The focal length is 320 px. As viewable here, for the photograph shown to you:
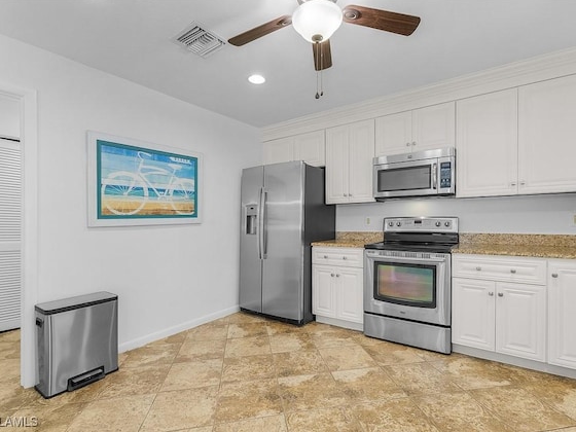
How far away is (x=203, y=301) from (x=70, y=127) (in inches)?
85.2

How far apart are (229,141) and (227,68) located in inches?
54.2

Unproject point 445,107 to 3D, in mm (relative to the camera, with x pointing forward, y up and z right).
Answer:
(3058, 1053, 1534)

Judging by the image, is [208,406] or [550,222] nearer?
[208,406]

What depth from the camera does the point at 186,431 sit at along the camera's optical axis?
1.84m

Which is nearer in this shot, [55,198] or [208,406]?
[208,406]

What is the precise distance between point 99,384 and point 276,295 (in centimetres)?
188

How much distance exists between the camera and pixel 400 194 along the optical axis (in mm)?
3268

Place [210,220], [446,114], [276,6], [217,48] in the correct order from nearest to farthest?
1. [276,6]
2. [217,48]
3. [446,114]
4. [210,220]

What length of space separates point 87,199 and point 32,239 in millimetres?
486

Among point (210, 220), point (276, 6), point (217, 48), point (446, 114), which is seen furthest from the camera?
point (210, 220)

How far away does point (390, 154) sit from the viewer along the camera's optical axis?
3419 millimetres

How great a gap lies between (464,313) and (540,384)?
2.18 feet

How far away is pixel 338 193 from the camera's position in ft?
12.5

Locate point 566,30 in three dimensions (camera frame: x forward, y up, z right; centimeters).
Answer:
(216, 128, 193)

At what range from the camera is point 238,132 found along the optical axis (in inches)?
165

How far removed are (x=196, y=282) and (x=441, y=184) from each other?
2780 mm

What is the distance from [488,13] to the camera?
198cm

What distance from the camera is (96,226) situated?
2.76 meters

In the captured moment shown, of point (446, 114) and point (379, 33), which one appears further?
point (446, 114)

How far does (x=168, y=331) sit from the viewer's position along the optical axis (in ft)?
10.9

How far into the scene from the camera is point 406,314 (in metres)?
2.99

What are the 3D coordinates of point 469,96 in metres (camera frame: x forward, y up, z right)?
(2.92, 1.11, 1.69)
